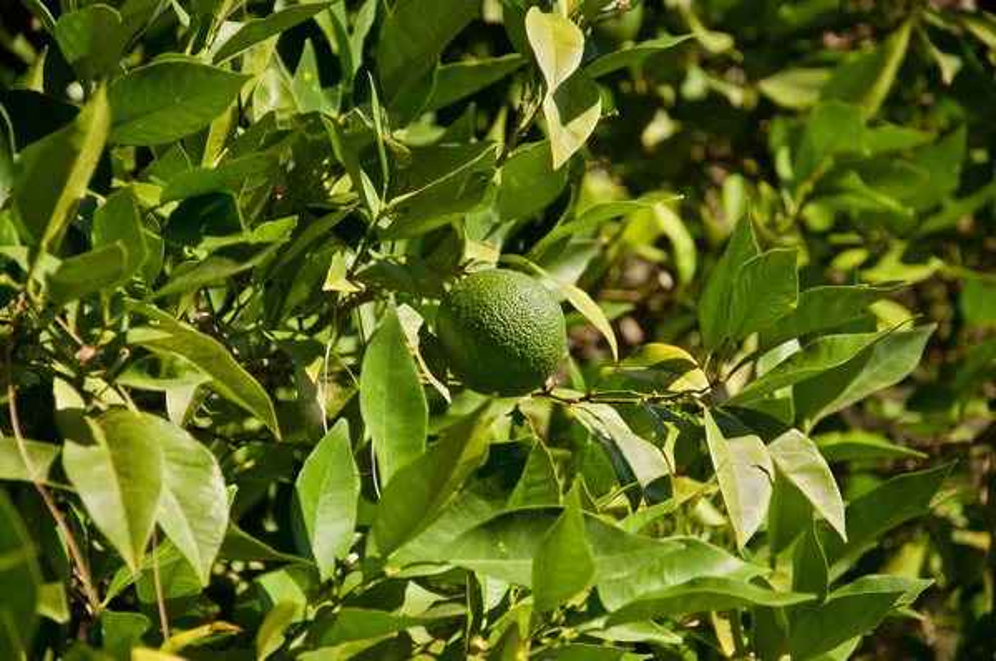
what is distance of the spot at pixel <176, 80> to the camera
approx. 765 mm
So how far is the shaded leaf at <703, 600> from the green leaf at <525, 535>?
approx. 80 mm
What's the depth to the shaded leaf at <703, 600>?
approx. 734 mm
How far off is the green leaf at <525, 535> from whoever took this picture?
approx. 739 mm
